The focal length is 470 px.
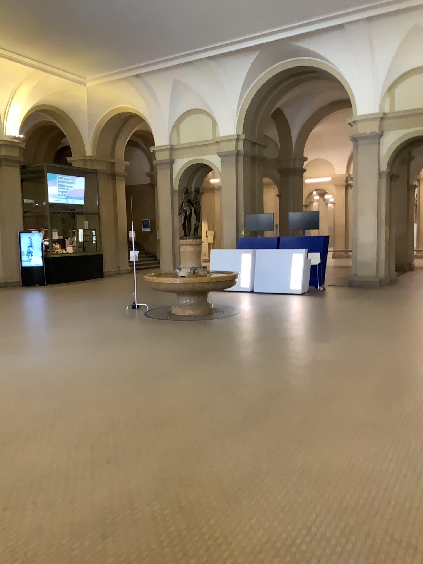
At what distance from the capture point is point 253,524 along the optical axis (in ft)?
8.38

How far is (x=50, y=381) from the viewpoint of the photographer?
4.98 meters

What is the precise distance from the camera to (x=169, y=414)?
4.11 m

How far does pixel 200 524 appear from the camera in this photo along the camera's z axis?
2557mm

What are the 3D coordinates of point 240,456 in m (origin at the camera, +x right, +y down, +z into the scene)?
(0.21, 1.29, 3.34)

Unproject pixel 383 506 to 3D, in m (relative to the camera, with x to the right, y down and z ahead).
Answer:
(0.99, 1.33, 2.69)

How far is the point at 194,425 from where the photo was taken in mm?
3871

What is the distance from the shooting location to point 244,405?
4270 mm

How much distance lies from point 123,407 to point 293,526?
2154mm

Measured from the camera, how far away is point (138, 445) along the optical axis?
3.54 meters

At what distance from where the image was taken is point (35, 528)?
8.35ft

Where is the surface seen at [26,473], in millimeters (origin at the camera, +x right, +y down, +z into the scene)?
(-1237, 1329, 3141)

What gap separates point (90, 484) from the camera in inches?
118

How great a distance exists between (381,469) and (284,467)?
2.09 ft
